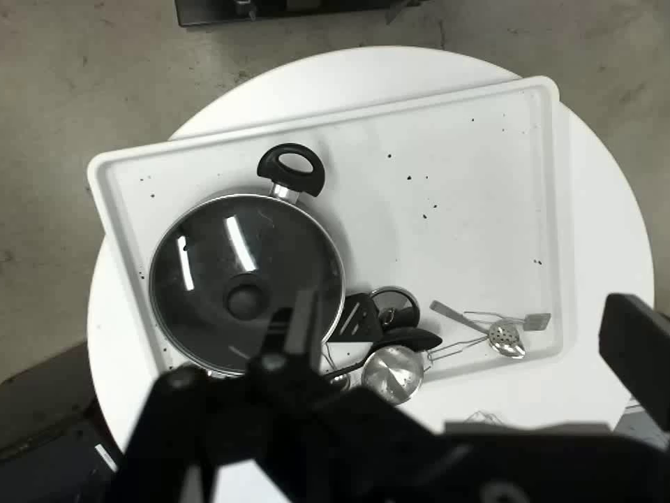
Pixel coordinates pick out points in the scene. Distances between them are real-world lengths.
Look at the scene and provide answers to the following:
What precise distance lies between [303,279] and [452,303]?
9.42 inches

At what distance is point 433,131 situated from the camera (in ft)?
2.352

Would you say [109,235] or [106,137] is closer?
[109,235]

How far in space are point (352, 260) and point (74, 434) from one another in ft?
2.572

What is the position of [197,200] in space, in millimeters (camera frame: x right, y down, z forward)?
(-198, -73, 755)

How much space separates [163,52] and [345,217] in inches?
37.33

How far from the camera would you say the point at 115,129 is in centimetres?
145.9

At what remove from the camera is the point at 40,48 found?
1.397 meters

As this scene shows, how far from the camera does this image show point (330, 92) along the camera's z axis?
702 millimetres

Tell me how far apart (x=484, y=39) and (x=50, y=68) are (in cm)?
117.3

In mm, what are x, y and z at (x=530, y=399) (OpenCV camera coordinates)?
(315, 239, 810)

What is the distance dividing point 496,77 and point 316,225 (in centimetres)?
32.4

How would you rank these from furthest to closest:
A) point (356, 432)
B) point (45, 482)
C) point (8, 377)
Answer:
point (8, 377) → point (45, 482) → point (356, 432)

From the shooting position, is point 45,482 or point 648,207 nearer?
point 45,482

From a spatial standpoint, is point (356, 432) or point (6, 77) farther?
point (6, 77)

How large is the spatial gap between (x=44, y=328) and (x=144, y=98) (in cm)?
75.8

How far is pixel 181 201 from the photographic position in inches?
29.79

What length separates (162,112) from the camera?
1.450 meters

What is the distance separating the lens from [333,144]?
28.18 inches

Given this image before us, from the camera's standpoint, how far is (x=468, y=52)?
1405 mm

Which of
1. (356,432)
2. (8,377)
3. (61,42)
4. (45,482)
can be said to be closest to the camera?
(356,432)

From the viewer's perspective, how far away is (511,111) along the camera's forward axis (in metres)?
0.703

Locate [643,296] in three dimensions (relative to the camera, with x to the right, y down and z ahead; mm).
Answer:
(481, 70, 773)
